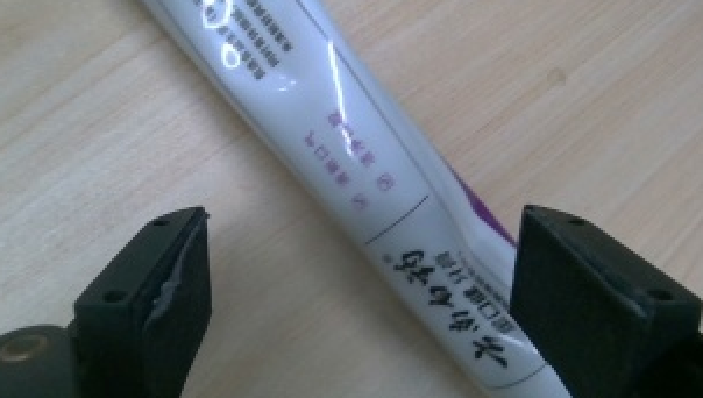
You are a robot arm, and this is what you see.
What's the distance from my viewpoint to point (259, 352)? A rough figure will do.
5 inches
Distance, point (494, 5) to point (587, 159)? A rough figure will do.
2 inches
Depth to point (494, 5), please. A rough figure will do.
6 inches
